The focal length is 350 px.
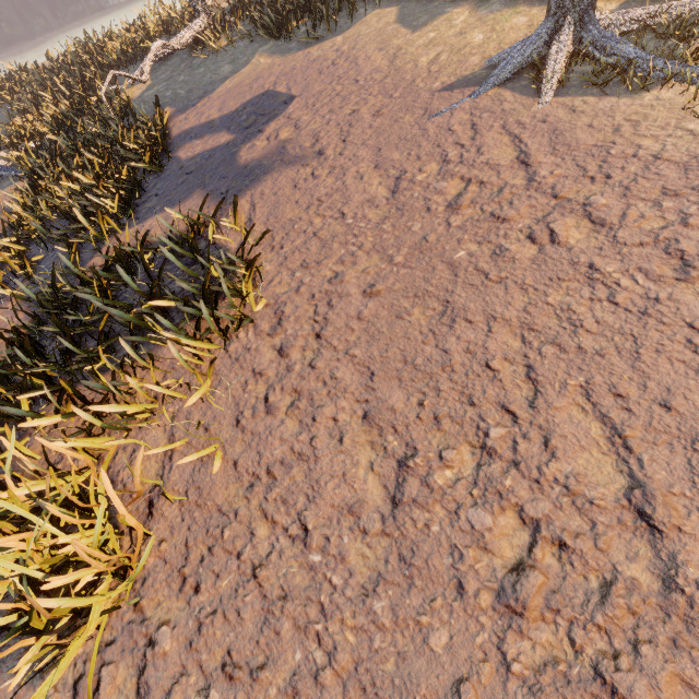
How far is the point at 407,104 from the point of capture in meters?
7.48

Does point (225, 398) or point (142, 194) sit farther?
point (142, 194)

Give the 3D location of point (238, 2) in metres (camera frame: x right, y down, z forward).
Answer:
(-4.67, -14.62, 14.73)

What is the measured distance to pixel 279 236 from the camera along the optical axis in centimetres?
644

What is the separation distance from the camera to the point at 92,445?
4562mm

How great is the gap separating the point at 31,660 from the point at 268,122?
35.1ft

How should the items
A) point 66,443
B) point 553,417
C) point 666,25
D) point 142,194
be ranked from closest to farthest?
1. point 553,417
2. point 66,443
3. point 666,25
4. point 142,194

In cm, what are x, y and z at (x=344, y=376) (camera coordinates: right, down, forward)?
(-6, 34, 442)

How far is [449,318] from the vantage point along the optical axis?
14.5 feet

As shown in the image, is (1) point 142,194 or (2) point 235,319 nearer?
(2) point 235,319

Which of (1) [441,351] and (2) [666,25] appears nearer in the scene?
(1) [441,351]

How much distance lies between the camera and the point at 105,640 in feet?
11.6

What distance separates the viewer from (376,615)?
303cm

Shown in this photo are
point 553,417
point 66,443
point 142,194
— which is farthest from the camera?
point 142,194

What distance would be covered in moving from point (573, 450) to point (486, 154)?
195 inches

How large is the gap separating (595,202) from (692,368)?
8.32ft

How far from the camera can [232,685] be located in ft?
10.0

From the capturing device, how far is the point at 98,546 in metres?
3.61

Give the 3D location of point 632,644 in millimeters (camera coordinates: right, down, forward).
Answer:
(2046, 2133, 2523)

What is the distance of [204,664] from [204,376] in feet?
10.5

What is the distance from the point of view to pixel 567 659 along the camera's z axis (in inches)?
102

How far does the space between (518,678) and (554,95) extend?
8034 mm

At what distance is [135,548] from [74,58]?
23.7 metres
